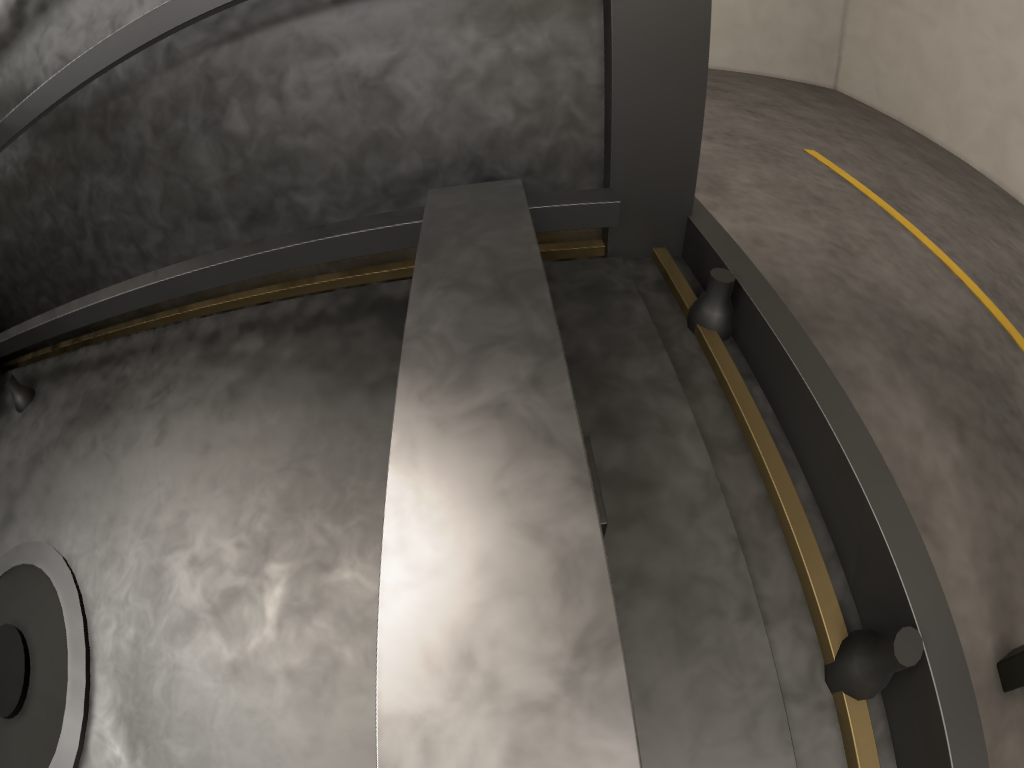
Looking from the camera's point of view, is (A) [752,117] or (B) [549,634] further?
(A) [752,117]

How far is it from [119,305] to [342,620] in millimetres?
843

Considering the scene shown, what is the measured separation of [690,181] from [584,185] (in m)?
0.212

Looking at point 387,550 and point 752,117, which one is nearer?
point 387,550

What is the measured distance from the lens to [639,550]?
1.622 feet

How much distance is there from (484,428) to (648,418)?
32.6cm

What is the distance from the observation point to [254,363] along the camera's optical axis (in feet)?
2.540

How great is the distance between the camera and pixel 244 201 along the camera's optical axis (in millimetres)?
783

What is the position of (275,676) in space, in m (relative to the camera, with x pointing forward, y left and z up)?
(0.406, 0.274, -0.338)

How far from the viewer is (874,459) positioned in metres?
0.438

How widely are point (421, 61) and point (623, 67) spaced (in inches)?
13.48

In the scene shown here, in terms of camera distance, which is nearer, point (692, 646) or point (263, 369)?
point (692, 646)

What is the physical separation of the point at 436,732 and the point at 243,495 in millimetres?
502

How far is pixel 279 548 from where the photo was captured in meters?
0.522

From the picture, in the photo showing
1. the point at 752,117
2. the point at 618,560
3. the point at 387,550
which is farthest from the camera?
the point at 752,117

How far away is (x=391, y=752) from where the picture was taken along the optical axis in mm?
210

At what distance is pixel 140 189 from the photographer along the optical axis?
703 mm

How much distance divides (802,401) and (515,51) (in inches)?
28.20

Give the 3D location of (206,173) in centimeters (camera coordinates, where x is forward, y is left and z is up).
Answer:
(71.9, 62.1, 42.8)

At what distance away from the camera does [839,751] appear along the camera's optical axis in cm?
29.6

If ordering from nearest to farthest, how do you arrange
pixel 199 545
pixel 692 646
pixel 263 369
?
pixel 692 646 → pixel 199 545 → pixel 263 369

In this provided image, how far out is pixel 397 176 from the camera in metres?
0.798

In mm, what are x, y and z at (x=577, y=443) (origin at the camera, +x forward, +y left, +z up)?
(359, -52, -47)
